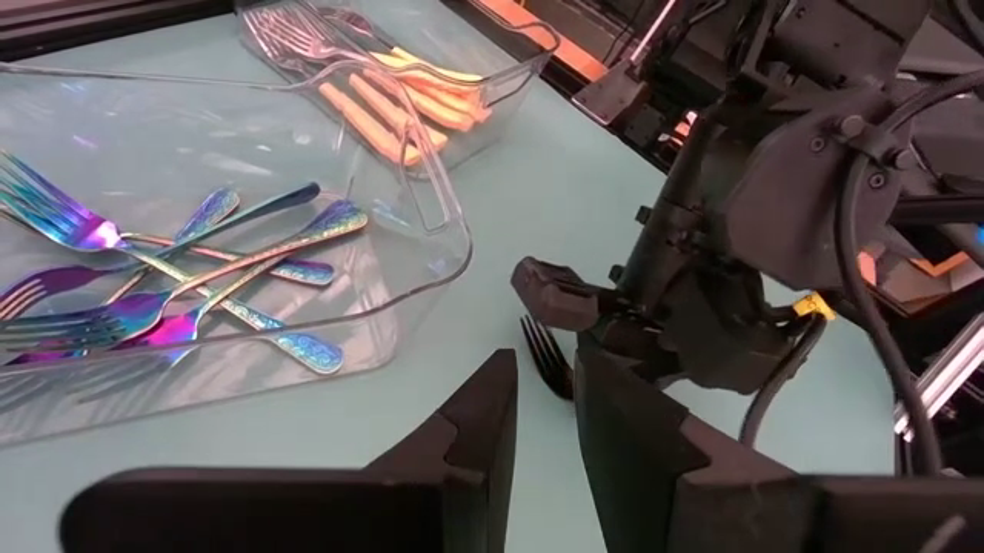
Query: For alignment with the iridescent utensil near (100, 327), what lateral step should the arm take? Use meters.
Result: left by 0.214
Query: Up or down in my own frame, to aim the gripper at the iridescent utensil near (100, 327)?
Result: down
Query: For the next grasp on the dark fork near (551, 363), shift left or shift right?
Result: right
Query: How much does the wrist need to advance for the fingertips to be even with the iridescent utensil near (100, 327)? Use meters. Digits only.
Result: 0.132
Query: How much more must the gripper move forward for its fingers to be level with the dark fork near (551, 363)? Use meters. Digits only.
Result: 0.219
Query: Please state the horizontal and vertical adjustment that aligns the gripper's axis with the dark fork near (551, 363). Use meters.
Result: right by 0.028 and down by 0.121
